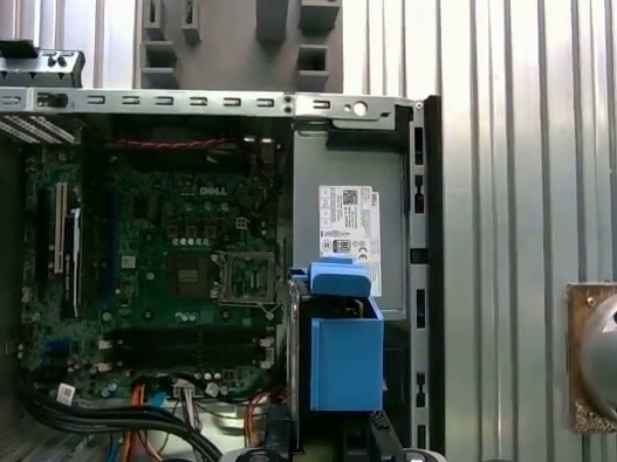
| depth offset pixel [499, 297] relative to the grey power supply @ [349, 186] (inches) | 6.6 |
| less depth (pixel [343, 88] vs pixel [371, 333]) | pixel [371, 333] |
| the green circuit board @ [162, 267] distance to camera (inches) | 17.5 |
| depth to pixel [529, 15] (inches) | 20.2 |
| pixel [234, 18]-pixel [419, 416] closer to camera | pixel [419, 416] |
